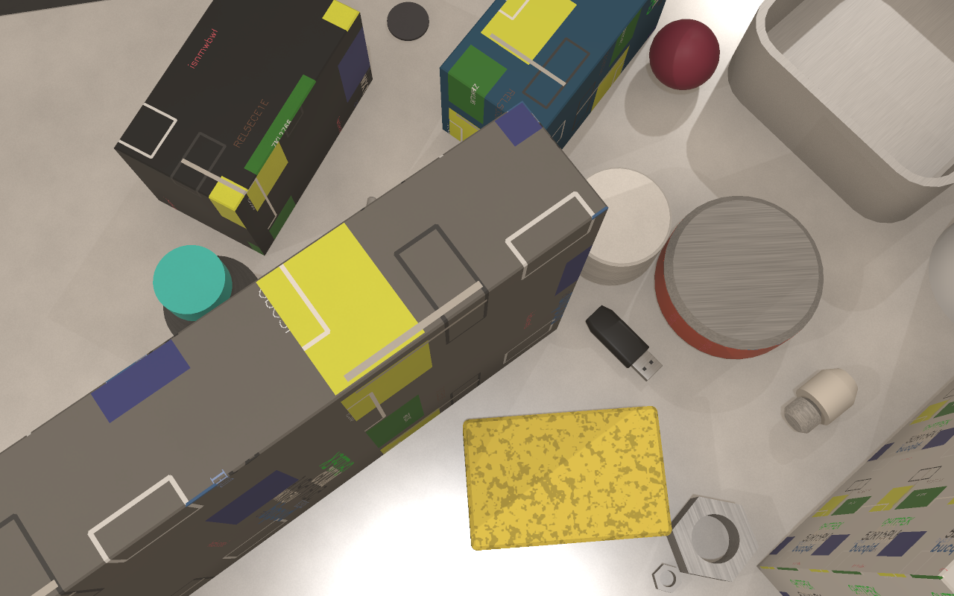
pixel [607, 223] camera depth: 0.519m
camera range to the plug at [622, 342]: 0.538m
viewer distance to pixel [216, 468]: 0.327m
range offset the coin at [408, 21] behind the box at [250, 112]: 0.097m
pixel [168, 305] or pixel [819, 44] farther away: pixel [819, 44]
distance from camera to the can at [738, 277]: 0.519m
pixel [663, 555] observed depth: 0.518m
